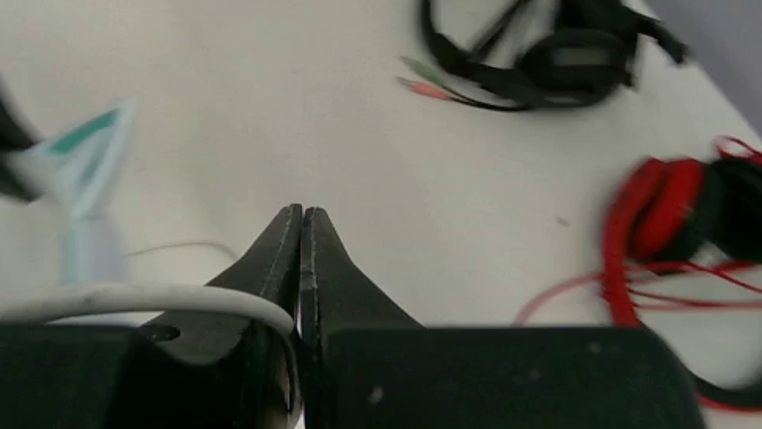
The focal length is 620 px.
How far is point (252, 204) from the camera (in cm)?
47.5
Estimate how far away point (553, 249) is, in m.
0.48
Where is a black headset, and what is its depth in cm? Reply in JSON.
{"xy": [581, 63], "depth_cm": 47.7}
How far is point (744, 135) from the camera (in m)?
0.55
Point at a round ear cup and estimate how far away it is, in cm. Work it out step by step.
Pixel: (678, 219)
Endpoints: (656, 259), (706, 165)
Span in pixels = √((706 − 656)² + (259 − 165)²) = 106 px
True span ≈ 7.6 cm
Distance = focal length × true span ÷ span in pixels = 620 × 7.6 ÷ 106 = 44.5 cm
